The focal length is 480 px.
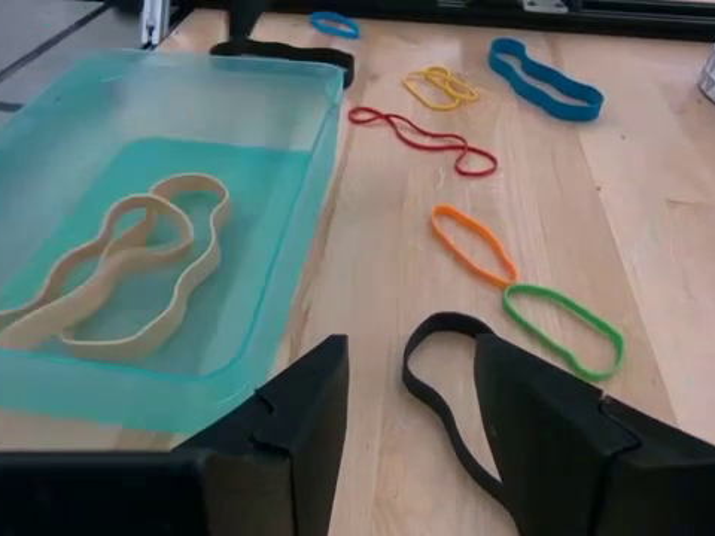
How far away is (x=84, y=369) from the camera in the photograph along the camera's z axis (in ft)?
0.574

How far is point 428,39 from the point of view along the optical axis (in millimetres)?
535

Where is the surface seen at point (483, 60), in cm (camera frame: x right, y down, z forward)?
(13.1, -21.6, 50.1)

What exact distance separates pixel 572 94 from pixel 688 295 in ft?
0.777

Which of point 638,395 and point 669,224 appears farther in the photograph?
point 669,224

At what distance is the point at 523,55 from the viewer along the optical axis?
48.9 cm

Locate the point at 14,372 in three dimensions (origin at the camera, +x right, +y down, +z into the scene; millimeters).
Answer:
(-132, 40, 185)

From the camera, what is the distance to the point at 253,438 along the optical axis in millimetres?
61

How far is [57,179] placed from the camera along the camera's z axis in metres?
0.323

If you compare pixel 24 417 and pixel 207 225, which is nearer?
pixel 24 417

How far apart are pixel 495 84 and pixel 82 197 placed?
371mm

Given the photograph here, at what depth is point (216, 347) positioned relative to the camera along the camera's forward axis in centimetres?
25.3

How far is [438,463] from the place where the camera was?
0.213 m

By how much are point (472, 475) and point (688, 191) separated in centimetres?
28.2

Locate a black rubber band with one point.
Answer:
[440, 381]

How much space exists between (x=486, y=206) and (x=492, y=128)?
0.344 ft

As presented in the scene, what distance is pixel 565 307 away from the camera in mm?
275

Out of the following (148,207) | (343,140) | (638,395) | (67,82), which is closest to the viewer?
(638,395)
